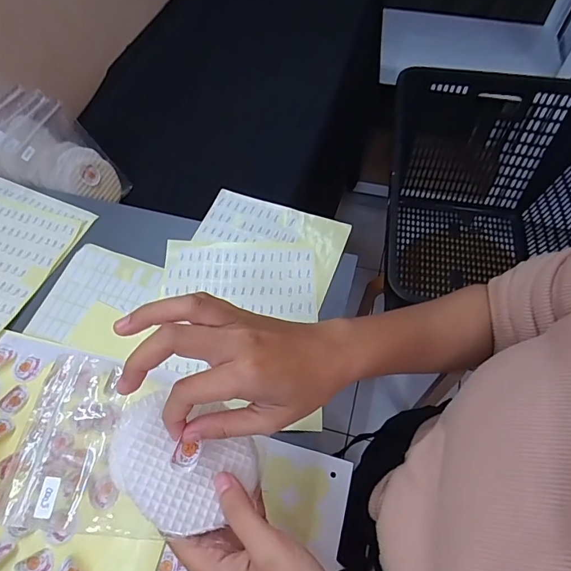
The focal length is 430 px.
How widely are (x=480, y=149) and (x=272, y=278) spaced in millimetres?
802

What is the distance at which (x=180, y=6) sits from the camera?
3.872 ft

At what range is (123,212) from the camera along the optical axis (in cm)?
51.0

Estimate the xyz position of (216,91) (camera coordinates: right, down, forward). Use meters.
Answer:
(-0.237, -0.654, 1.506)

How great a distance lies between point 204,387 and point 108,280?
11.13 inches

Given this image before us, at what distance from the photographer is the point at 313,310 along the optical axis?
0.443m

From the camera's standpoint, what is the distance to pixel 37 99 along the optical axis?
0.544 meters

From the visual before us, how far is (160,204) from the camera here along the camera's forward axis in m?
1.994

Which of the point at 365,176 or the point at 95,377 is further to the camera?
the point at 365,176

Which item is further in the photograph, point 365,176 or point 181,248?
point 365,176

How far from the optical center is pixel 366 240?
1.817 m

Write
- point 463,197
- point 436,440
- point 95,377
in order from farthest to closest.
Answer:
point 463,197 > point 436,440 > point 95,377

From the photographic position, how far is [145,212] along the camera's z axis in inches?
20.15

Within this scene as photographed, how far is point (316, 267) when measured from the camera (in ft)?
1.561

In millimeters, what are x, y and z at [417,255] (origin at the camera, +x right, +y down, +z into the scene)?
(320, -69, 1058)

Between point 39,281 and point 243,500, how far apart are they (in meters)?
0.353

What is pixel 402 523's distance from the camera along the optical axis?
0.300m

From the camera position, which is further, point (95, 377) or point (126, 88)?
point (126, 88)

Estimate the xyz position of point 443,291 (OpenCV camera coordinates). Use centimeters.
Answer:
(36.6, 1.6, 100.9)

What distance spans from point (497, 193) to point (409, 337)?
3.131ft

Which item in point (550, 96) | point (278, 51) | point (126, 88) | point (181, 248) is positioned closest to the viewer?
point (181, 248)

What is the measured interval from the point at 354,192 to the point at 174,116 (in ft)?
2.376

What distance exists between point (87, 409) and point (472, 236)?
1.045 m
